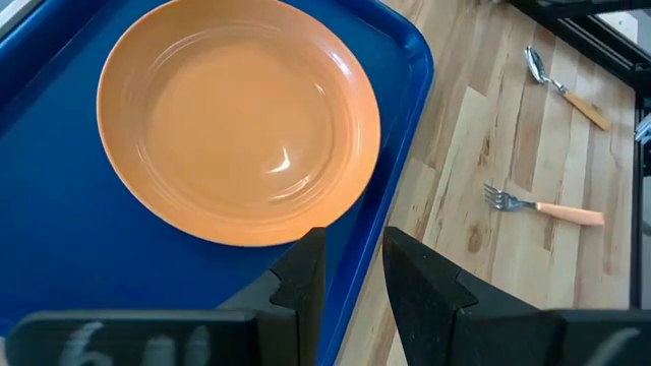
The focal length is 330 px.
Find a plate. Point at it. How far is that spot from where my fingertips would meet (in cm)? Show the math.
Where the fingertips would meet: pixel (358, 243), depth ≈ 11.0 cm
Plate: pixel (239, 116), depth ≈ 32.3 cm
Forward = object depth - fingertip depth = 32.3 - 11.0 = 21.3 cm
Right of the fingertips ≈ -9.7 cm
Down from the fingertips ≈ -8.7 cm
Straight-line distance = sqrt(forward^2 + right^2 + down^2) = sqrt(21.3^2 + (-9.7)^2 + (-8.7)^2) = 25.0 cm
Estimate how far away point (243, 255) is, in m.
0.30
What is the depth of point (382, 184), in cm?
34.6
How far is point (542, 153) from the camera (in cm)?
46.2
